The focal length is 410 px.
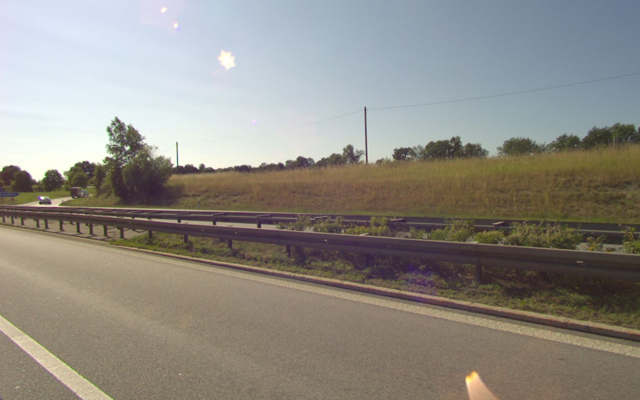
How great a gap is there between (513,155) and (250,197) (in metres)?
22.8

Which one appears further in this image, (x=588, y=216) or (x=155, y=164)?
(x=155, y=164)

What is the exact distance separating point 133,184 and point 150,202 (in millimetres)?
3776

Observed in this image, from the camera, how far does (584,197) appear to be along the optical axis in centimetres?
2170

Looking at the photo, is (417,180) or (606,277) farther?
(417,180)

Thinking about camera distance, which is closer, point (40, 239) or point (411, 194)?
point (40, 239)

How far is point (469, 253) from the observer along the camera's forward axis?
19.4ft

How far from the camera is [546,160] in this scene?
26931 millimetres

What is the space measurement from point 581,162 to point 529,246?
24.1 m

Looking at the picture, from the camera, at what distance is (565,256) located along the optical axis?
506cm

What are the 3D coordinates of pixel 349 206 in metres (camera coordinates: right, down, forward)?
(2.16, 0.47, 30.39)

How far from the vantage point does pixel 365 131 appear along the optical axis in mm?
40641

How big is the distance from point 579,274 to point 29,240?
17.1m

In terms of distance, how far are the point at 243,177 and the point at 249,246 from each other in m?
43.6

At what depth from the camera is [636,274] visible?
184 inches

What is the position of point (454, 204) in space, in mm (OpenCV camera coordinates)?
(8199, 255, 25348)

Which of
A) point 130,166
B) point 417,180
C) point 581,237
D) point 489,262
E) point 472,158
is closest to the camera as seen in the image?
point 489,262

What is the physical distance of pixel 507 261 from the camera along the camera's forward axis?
5.50m

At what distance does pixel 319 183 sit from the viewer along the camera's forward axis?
36.4 metres

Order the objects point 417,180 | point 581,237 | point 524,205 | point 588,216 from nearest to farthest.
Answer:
point 581,237
point 588,216
point 524,205
point 417,180

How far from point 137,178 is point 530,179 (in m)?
43.9

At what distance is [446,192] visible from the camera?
2702 centimetres

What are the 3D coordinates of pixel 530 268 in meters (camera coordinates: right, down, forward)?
(2.68, 0.84, 5.34)
